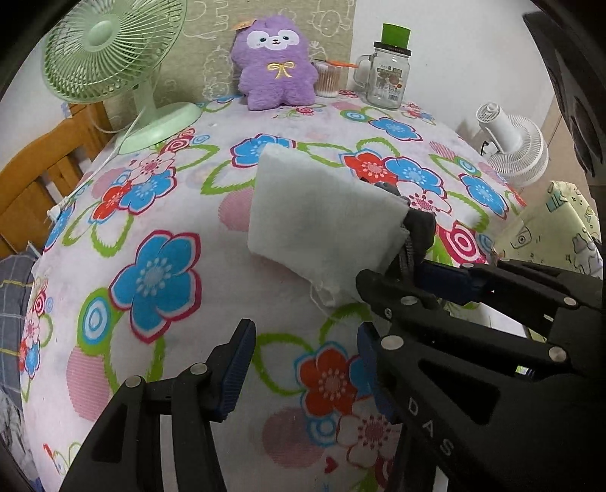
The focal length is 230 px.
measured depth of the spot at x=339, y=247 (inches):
5
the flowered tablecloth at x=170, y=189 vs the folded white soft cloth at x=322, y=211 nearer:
folded white soft cloth
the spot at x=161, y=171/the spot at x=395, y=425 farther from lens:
spot at x=161, y=171
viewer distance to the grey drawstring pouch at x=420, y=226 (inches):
4
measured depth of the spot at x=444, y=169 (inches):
10
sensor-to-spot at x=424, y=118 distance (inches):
14
